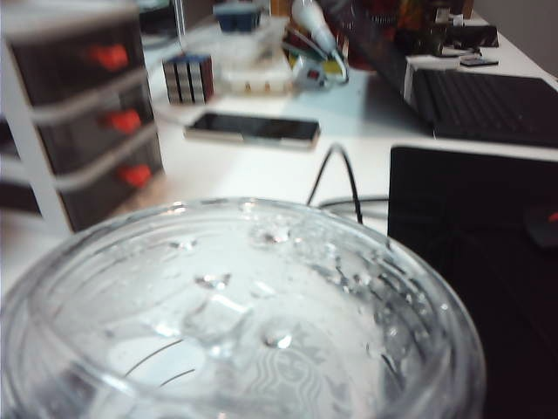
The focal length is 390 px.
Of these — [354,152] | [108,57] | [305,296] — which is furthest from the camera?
[354,152]

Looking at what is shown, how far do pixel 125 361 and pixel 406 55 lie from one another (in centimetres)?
78.7

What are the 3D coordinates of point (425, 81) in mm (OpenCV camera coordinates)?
(231, -214, 662)

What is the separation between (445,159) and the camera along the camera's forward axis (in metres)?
0.44

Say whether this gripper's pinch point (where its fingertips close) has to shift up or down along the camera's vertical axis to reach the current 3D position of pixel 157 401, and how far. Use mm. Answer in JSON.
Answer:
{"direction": "down", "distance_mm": 62}

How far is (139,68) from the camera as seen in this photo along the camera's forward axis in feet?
1.11

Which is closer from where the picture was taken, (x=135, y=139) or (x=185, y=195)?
(x=135, y=139)

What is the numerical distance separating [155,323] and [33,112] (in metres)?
0.16

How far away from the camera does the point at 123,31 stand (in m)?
0.31

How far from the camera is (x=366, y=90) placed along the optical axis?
2.191 feet

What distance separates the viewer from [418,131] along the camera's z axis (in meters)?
0.52

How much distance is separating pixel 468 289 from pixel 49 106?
1.010ft

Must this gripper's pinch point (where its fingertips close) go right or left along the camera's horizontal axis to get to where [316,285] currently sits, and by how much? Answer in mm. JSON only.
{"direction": "right", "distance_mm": 30}

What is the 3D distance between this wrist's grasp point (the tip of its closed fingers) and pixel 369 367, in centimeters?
15.3

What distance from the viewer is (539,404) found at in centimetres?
20.4

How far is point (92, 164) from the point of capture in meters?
0.30

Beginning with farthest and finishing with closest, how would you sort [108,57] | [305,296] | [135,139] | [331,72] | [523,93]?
1. [331,72]
2. [523,93]
3. [135,139]
4. [108,57]
5. [305,296]

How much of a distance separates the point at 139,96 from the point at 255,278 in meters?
0.19

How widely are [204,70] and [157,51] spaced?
38.4 centimetres

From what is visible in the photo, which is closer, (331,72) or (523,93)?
(523,93)

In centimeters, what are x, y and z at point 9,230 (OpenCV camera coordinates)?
(-22.9, 1.7, 32.8)

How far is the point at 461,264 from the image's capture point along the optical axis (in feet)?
0.97

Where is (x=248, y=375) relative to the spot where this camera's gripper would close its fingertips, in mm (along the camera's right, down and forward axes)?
(-12, 55, 128)

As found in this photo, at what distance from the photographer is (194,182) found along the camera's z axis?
0.40 meters

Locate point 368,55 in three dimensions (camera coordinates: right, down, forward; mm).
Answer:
(96, -182, 467)

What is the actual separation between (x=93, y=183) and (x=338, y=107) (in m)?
0.39

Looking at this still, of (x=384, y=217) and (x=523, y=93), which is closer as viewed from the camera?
(x=384, y=217)
